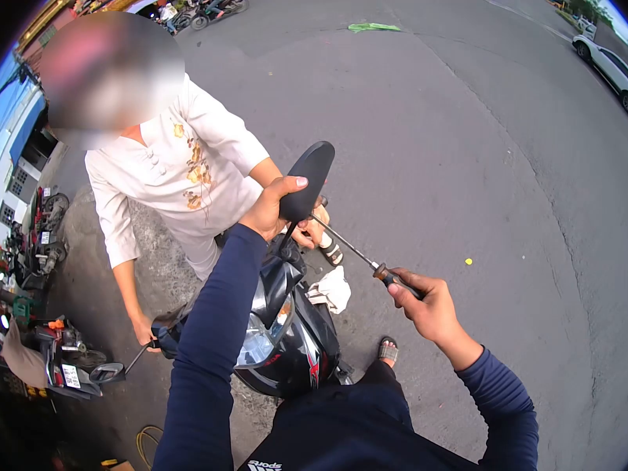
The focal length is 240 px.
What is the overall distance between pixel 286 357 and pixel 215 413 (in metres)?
0.388

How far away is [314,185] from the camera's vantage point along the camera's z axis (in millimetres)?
357

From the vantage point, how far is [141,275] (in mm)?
1598

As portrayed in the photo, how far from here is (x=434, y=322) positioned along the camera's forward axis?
0.284 meters

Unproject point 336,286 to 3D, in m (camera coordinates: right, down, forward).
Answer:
(0.086, 0.193, 0.900)

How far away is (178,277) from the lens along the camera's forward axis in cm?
153.3

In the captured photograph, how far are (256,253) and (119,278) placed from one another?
490 millimetres

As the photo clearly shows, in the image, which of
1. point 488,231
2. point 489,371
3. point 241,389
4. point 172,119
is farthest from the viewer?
point 488,231

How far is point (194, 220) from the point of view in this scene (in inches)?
27.74

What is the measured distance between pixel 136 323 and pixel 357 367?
117.2cm

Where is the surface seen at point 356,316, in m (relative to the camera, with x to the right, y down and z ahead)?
(0.247, 0.479, 1.353)

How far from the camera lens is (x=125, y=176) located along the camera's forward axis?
1.627 ft

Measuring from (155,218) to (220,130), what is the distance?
5.429 feet

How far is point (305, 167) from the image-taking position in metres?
0.326

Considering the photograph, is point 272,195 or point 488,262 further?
point 488,262

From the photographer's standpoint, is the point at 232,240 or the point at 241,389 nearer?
the point at 232,240

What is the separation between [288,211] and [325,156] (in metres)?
0.100

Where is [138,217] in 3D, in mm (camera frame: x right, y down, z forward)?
(-1615, -180, 1799)

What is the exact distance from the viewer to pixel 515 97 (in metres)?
1.646

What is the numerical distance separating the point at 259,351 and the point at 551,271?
203.9cm

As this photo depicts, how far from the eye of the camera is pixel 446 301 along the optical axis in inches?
11.62

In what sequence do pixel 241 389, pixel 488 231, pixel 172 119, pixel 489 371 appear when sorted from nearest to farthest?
pixel 489 371 < pixel 172 119 < pixel 241 389 < pixel 488 231

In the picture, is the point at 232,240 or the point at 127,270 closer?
the point at 232,240
